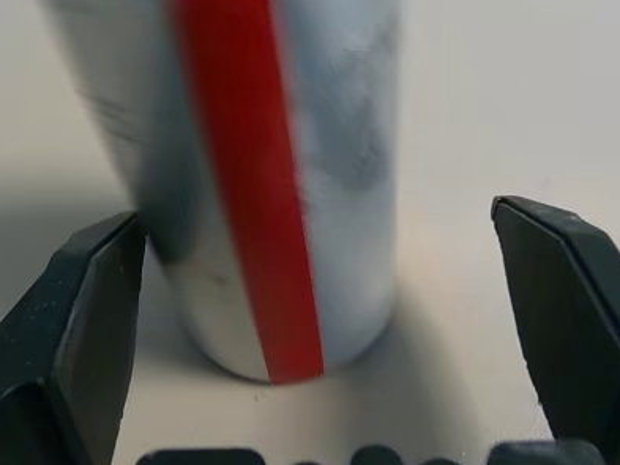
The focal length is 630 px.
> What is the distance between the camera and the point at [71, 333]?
84 millimeters
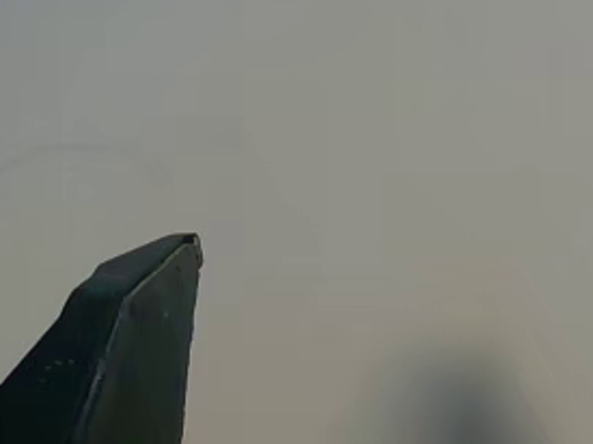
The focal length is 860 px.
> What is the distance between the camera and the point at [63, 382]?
89 millimeters
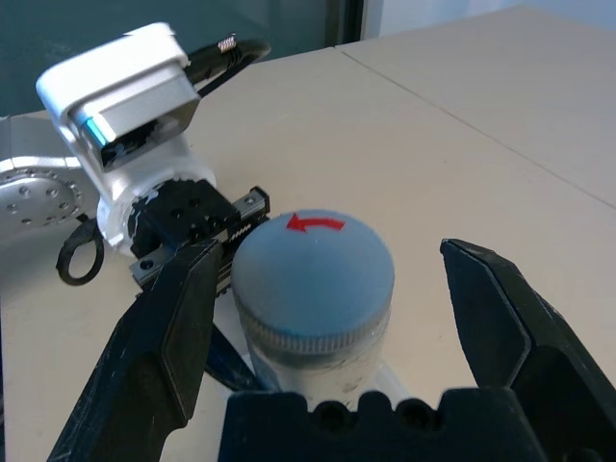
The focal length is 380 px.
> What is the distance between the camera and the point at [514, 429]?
58 millimeters
